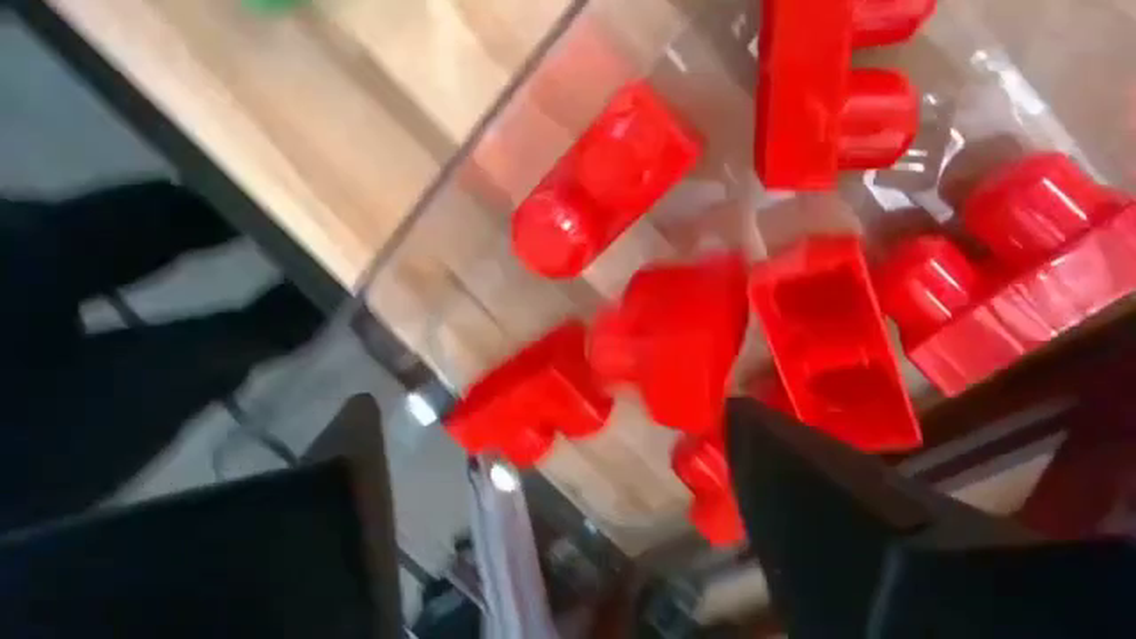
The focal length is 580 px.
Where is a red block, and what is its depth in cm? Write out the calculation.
Pixel: (808, 338)
Opposite edges: (776, 369), (887, 334)
Span in the image = sqrt((887 - 776)**2 + (369 - 334)**2) = 116 px
Actual span ~ 3.1 cm
Distance = focal length * actual span / span in the image = 580 * 3.1 / 116 = 15.5 cm
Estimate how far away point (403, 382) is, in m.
0.284
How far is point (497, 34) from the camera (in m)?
0.197
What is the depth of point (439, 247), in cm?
24.4
